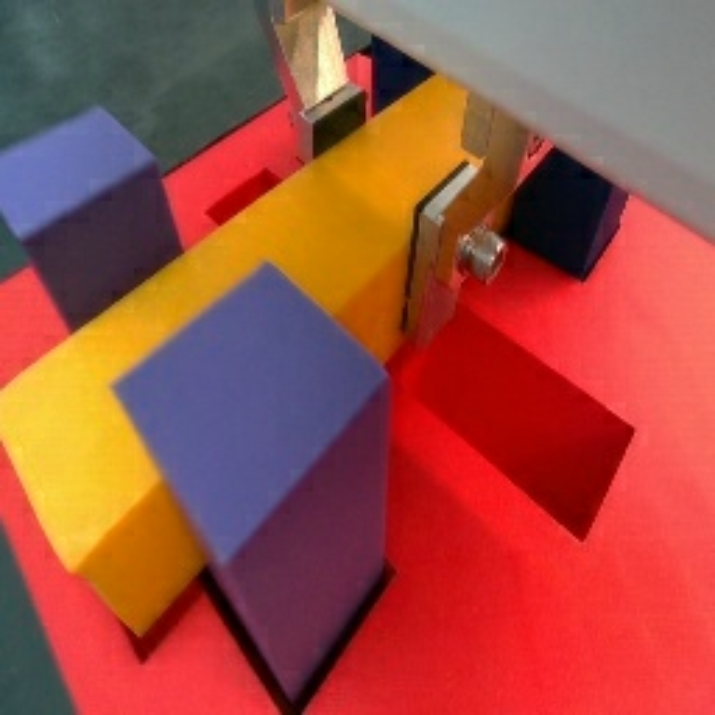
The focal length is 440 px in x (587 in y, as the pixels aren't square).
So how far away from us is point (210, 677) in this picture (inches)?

Around 3.6in.

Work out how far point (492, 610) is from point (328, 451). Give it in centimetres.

Close to 6.2cm.

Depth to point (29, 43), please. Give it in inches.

The camera is 10.2in from point (29, 43).

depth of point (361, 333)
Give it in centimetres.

11.3cm from the camera.

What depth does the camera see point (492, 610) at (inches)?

The depth is 3.9in.

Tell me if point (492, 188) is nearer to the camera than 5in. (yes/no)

yes

